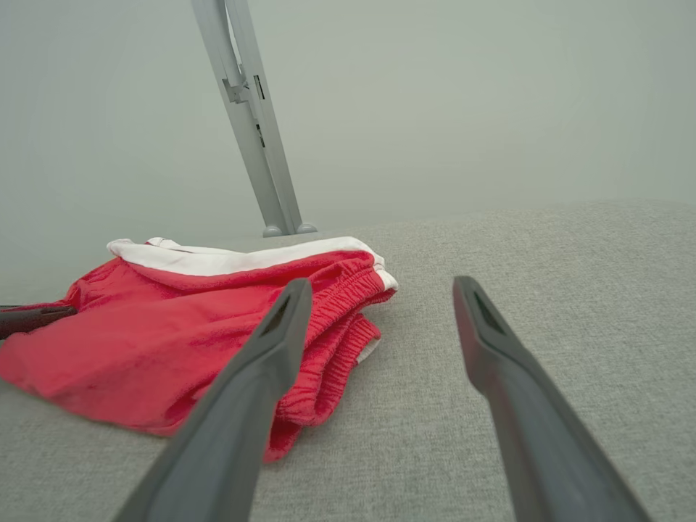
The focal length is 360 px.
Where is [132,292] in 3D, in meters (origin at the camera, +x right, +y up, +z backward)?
(-0.162, -0.024, -0.280)

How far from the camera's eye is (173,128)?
61.7cm

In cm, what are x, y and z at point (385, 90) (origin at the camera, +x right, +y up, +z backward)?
(5.9, 26.3, -54.9)

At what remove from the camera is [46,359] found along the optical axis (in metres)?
0.216

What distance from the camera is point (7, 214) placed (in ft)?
2.383

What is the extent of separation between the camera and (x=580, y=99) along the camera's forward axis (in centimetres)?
53.0

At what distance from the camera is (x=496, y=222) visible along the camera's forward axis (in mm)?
332

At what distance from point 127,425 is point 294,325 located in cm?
15.9

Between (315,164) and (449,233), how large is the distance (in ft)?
1.174

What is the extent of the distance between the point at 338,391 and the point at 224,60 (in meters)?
0.562

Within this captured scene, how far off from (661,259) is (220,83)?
609mm

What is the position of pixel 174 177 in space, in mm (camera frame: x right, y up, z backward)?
(-312, 150, -665)

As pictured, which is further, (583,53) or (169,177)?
(169,177)

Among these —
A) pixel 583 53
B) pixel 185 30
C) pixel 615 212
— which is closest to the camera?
pixel 615 212

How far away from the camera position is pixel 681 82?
0.502 metres

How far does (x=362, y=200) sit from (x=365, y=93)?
17.9 cm

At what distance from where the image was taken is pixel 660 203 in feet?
1.070

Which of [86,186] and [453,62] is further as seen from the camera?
[86,186]

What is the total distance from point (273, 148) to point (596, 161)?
1.797 feet

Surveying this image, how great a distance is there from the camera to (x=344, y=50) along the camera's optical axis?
52.5cm

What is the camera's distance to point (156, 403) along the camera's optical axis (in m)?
0.182

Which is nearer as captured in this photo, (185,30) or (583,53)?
(583,53)

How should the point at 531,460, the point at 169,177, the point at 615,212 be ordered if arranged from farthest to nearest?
the point at 169,177, the point at 615,212, the point at 531,460
